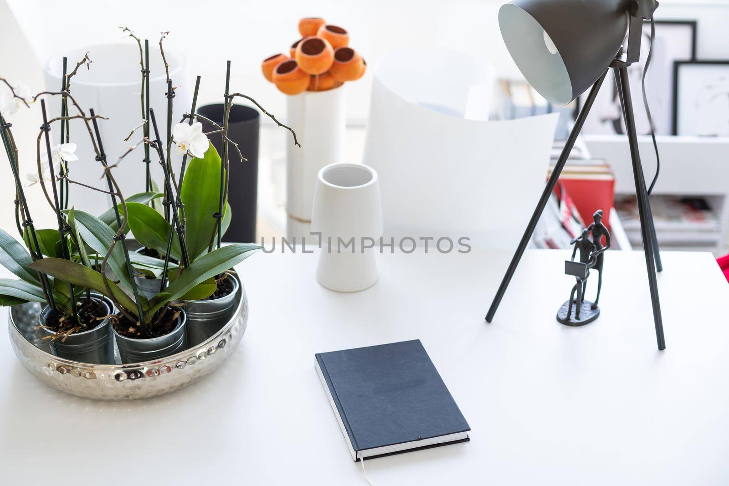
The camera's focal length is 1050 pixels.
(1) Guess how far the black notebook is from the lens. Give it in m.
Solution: 1.60m.
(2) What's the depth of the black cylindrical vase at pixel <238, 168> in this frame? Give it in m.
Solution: 2.23m.
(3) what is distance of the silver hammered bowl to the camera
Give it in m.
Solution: 1.53m.
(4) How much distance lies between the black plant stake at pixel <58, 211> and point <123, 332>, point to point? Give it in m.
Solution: 0.20m.
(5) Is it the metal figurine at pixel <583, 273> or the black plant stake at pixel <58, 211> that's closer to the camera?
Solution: The black plant stake.
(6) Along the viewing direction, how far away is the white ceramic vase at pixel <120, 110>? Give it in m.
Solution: 2.02m.
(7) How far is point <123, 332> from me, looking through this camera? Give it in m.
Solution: 1.55m.
